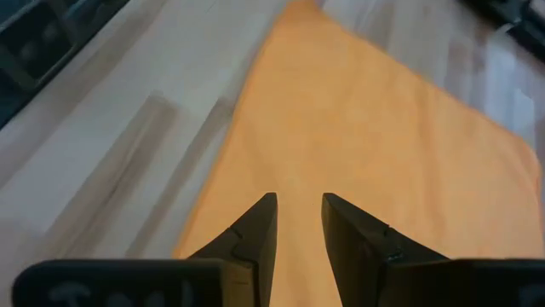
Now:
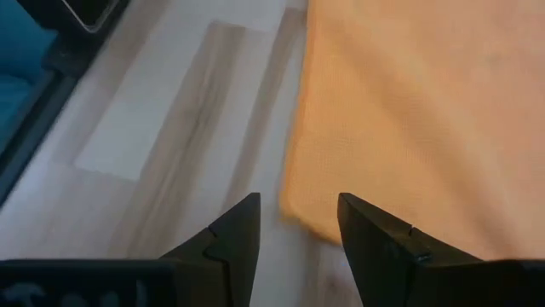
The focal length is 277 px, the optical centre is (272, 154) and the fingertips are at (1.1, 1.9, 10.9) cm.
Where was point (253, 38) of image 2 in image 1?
[183, 121]
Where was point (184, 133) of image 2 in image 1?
[101, 195]
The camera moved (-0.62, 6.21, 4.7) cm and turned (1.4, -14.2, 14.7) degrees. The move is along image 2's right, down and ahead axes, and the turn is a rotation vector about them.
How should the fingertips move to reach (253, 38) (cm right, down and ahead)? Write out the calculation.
In image 1: (183, 121)
Lens distortion: small
Corrected for the turn = (183, 121) rotated by (-1.4, 14.2, -14.7) degrees = (250, 143)
Disparity in y = 143 - 38 = 105 px
Pixels from centre = 143 - 154 = -11 px
Depth = (focal length * move down - pixels from centre * move ahead) / disparity = (277 * 6.21 - (-11) * 4.7) / 105 = (1720.17 - (-51.7)) / 105 = 1771.87 / 105 = 16.9 cm
Right of the camera = (x - centre x) * depth / focal length = (253 - 272) * 16.9 / 277 = -1.2 cm
Down from the camera = (y - centre y) * depth / focal length = (38 - 154) * 16.9 / 277 = -7.1 cm
Offset = (right, down, depth) - fingertips = (-1.2, -7.1, 16.9) - (1.1, 1.9, 10.9) = (-2.3, -9.0, 6.0) cm
If I closed now, would that point be between the fingertips? no
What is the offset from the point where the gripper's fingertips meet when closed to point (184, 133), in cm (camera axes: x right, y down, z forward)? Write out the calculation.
In image 1: (101, 195)
Lens distortion: small
Corrected for the turn = (101, 195) rotated by (-1.4, 14.2, -14.7) degrees = (198, 227)
Disparity in y = 227 - 133 = 94 px
Pixels from centre = 227 - 154 = 73 px
Depth = (focal length * move down - pixels from centre * move ahead) / disparity = (277 * 6.21 - 73 * 4.7) / 94 = (1720.17 - 343.1) / 94 = 1377.07 / 94 = 14.6 cm
Right of the camera = (x - centre x) * depth / focal length = (184 - 272) * 14.6 / 277 = -4.6 cm
Down from the camera = (y - centre y) * depth / focal length = (133 - 154) * 14.6 / 277 = -1.1 cm
Offset = (right, down, depth) - fingertips = (-4.6, -1.1, 14.6) - (1.1, 1.9, 10.9) = (-5.7, -3.0, 3.7) cm
If I closed now, would that point be between the fingertips? no
